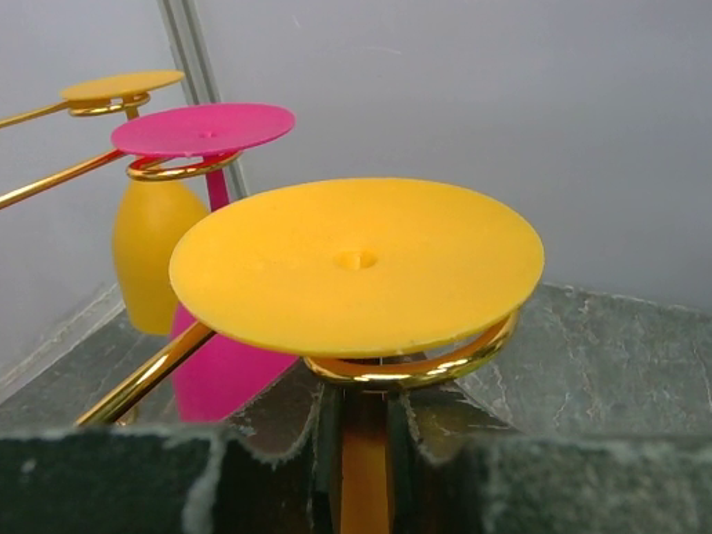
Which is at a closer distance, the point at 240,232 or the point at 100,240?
the point at 240,232

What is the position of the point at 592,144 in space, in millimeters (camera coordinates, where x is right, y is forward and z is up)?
(224, 498, 116)

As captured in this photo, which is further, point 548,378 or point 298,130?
point 298,130

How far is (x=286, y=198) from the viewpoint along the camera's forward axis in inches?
5.34

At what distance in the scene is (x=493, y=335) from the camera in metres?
0.097

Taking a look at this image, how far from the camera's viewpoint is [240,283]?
101 mm

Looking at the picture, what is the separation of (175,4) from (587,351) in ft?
1.907

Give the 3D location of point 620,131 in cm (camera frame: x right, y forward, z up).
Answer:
(24.2, 47.9, 12.4)

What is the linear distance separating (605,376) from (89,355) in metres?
0.496

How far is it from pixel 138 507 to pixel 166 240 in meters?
0.350

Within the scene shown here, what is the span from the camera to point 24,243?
53.1 cm

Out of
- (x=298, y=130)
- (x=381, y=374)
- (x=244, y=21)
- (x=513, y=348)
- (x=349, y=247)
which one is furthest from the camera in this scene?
(x=298, y=130)

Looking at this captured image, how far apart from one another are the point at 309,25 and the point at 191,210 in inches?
12.13

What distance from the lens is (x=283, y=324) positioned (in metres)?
0.088

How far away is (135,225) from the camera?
14.20 inches

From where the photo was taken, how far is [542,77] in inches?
19.19

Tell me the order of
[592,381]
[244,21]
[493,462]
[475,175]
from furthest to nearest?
[244,21] > [475,175] > [592,381] > [493,462]

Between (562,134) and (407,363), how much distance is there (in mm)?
477

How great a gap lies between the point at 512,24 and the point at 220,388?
0.410m

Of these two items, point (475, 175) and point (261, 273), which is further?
point (475, 175)

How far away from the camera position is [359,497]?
10.8cm

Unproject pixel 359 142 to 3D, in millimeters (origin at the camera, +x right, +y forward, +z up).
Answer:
(4, 630, 146)

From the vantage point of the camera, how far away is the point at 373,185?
0.459 feet
